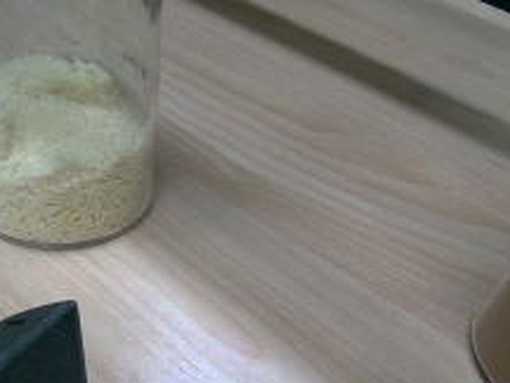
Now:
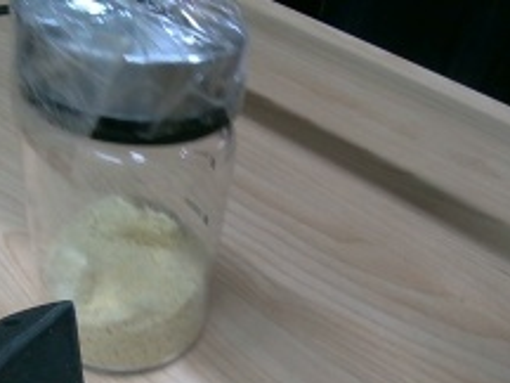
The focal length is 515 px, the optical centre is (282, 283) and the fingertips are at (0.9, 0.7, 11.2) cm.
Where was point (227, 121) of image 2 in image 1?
out of view
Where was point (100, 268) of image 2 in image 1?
[20, 122]
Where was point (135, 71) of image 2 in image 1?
out of view
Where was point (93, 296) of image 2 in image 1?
[11, 152]
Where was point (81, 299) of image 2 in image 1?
out of view
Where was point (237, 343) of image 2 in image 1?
[189, 222]
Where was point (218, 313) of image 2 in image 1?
[169, 192]
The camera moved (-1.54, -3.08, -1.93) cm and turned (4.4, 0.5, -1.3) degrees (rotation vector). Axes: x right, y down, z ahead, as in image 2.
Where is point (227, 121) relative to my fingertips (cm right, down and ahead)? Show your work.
Same point in image 1: out of view, so can't triangulate
Depth by eye ≈ 13.1 cm
Right of the camera = (x − centre x) × depth / focal length = (227 − 282) × 13.1 / 515 = -1.4 cm
Down from the camera = (y − centre y) × depth / focal length = (121 − 283) × 13.1 / 515 = -4.1 cm
From the fingertips = (right, down, depth) − fingertips = (-1.4, -4.1, 13.1) − (0.9, 0.7, 11.2) = (-2.3, -4.8, 1.9) cm
Is that point where the fingertips would close? no
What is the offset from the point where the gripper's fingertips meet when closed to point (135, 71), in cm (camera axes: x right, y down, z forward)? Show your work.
Same point in image 1: out of view, so can't triangulate
Depth by eye ≈ 10.7 cm
Right of the camera = (x − centre x) × depth / focal length = (135 − 282) × 10.7 / 515 = -3.1 cm
Down from the camera = (y − centre y) × depth / focal length = (71 − 283) × 10.7 / 515 = -4.4 cm
From the fingertips = (right, down, depth) − fingertips = (-3.1, -4.4, 10.7) − (0.9, 0.7, 11.2) = (-4.0, -5.1, -0.5) cm
Is that point where the fingertips would close? no
